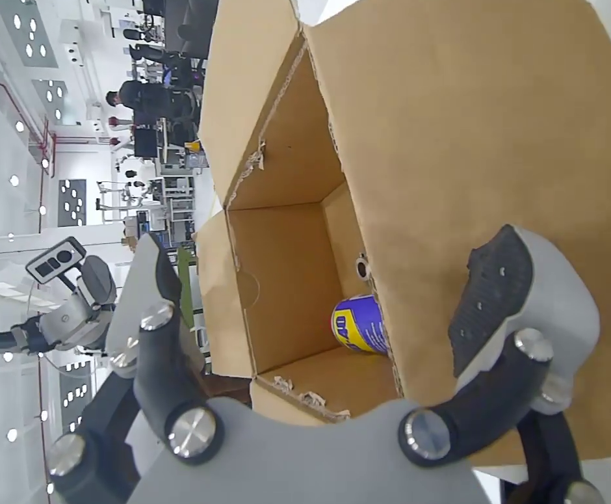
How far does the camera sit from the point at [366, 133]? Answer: 0.151 metres
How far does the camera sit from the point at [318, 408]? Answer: 0.248 metres
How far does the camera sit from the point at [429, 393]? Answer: 0.139 metres
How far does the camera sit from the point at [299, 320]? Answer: 0.463 metres
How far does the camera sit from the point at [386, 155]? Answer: 0.146 metres
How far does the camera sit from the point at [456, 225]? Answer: 0.131 metres
